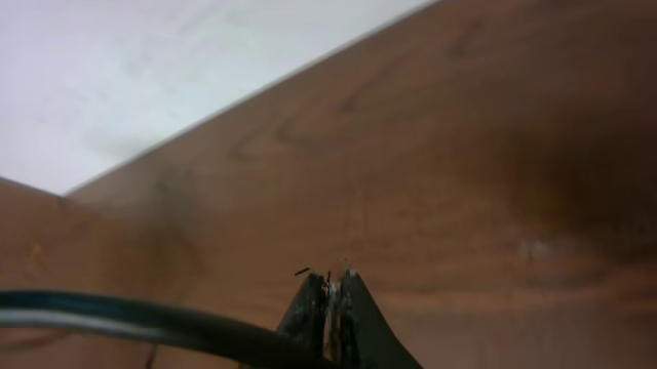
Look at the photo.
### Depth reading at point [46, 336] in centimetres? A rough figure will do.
63

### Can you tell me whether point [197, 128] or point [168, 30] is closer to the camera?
point [168, 30]

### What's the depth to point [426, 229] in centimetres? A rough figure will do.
29

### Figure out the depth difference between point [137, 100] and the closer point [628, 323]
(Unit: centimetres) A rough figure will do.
37

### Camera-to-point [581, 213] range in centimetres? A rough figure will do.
23

